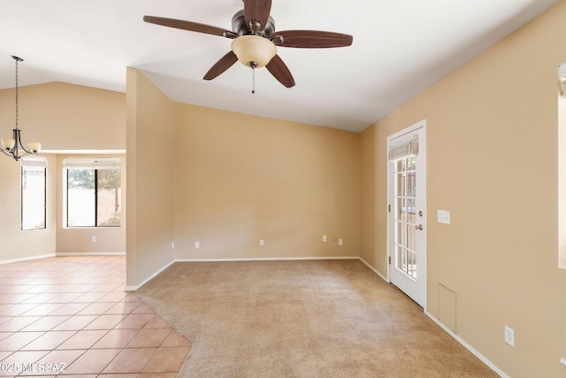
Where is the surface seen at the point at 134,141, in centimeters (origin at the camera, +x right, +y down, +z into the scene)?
(-201, -65, 358)

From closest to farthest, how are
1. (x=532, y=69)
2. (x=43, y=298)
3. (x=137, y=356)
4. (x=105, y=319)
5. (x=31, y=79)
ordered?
(x=532, y=69) → (x=137, y=356) → (x=105, y=319) → (x=43, y=298) → (x=31, y=79)

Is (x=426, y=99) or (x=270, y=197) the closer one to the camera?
(x=426, y=99)

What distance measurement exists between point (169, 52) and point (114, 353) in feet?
10.1

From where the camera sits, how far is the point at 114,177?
224 inches

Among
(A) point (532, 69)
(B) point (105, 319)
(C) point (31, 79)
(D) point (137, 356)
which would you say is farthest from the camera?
(C) point (31, 79)

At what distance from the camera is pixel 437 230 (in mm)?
2716

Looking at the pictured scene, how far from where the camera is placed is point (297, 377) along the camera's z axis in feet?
6.27

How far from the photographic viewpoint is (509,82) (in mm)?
1879

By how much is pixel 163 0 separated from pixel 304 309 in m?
3.26

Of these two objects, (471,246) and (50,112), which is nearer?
(471,246)

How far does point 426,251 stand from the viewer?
9.44 feet

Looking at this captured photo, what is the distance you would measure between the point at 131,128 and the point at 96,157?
9.27 ft

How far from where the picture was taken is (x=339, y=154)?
527 centimetres

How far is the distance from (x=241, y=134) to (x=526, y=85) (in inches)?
163

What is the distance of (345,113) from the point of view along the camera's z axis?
13.9 ft

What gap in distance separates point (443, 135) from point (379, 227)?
2001 mm

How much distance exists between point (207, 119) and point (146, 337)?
12.3 ft

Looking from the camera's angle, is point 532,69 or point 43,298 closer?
point 532,69

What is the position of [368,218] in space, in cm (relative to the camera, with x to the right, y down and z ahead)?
(153, 52, 476)

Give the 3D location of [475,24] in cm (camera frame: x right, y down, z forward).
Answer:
(130, -111, 182)

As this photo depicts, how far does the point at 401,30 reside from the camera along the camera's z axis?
6.68 feet

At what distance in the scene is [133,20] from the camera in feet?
8.29
